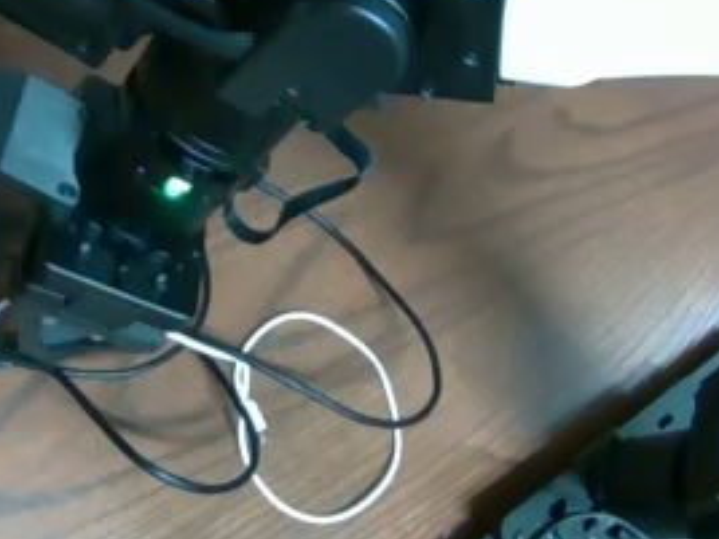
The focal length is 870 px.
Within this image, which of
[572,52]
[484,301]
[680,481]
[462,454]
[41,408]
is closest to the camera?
[572,52]

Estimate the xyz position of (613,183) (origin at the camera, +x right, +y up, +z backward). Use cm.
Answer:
(18.1, 6.2, -68.9)

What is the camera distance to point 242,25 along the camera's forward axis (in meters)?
0.236

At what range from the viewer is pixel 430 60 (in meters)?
0.228

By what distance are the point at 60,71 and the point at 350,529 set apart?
1.023ft

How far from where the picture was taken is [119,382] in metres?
0.451

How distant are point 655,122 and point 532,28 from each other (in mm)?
550

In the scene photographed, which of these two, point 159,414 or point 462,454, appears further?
point 462,454

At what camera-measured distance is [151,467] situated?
17.44 inches

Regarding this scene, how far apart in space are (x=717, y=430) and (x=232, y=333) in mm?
254

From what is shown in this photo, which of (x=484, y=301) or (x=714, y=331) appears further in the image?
(x=714, y=331)

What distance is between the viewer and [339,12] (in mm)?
206

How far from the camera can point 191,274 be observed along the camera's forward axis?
332 mm

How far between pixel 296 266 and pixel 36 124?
0.241m

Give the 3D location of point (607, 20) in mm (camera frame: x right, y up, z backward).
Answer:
(56, 57, -218)

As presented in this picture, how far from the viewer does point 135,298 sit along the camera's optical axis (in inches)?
12.25

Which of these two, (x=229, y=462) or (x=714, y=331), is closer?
(x=229, y=462)

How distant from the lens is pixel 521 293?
0.611 metres

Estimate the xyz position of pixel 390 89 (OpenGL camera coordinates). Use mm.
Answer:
(6, 44, -223)

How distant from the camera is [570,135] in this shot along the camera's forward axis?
68.2cm

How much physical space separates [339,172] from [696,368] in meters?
0.302

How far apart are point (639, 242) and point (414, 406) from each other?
24.2 centimetres

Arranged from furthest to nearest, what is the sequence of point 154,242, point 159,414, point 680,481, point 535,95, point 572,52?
point 535,95
point 680,481
point 159,414
point 154,242
point 572,52
